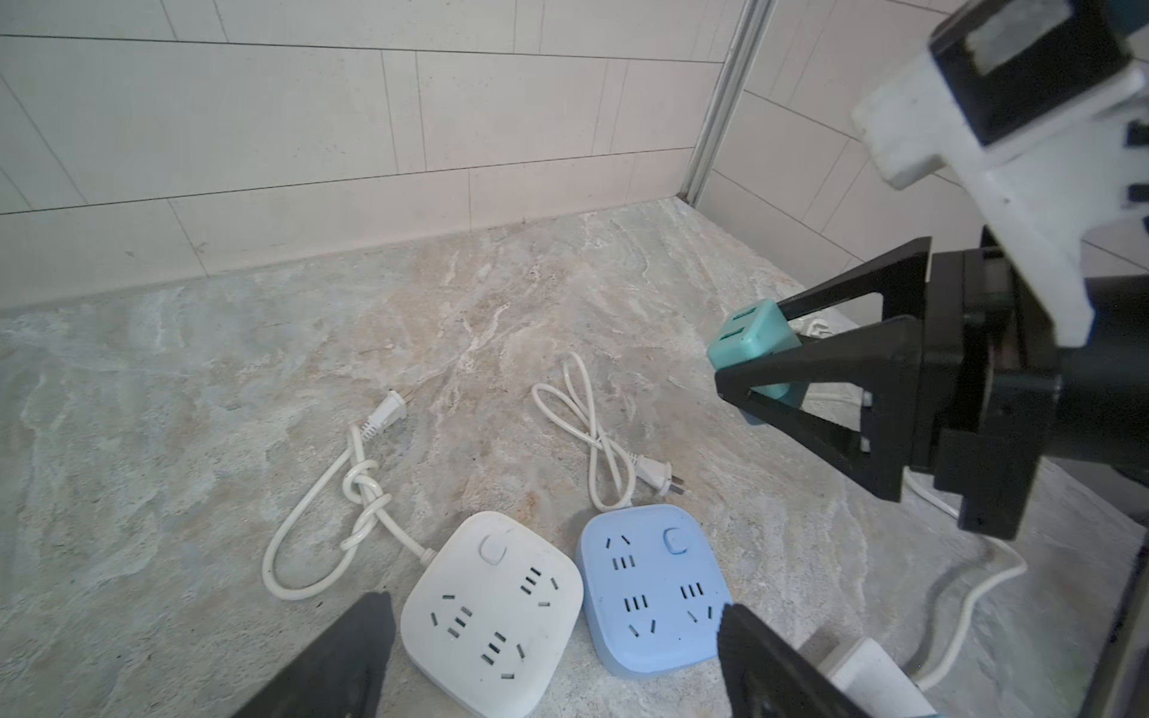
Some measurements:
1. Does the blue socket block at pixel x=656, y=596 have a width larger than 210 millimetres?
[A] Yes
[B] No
B
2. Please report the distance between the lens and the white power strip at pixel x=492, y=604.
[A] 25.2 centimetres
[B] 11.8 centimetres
A
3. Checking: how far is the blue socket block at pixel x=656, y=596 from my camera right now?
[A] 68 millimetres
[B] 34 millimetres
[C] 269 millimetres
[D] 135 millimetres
C
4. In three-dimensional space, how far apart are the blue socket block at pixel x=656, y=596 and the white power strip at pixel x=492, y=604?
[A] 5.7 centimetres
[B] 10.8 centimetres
B
